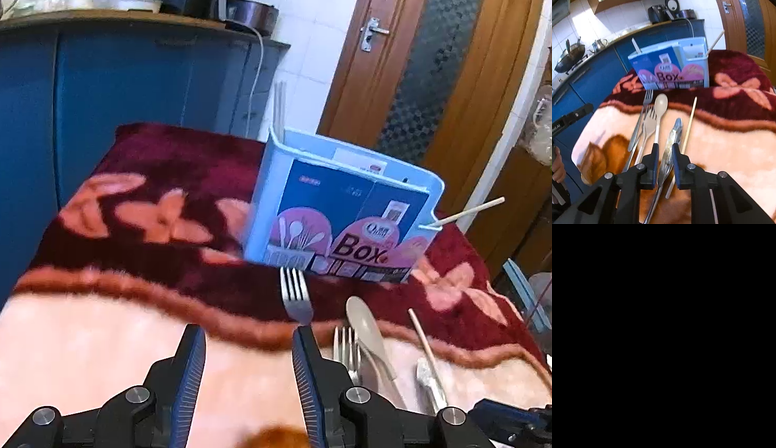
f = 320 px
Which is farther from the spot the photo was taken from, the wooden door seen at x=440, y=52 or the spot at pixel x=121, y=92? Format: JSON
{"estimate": "wooden door seen at x=440, y=52"}
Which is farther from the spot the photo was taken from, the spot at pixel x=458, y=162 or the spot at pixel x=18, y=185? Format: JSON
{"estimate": "spot at pixel x=458, y=162"}
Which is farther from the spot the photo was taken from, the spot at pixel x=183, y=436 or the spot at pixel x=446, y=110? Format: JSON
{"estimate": "spot at pixel x=446, y=110"}
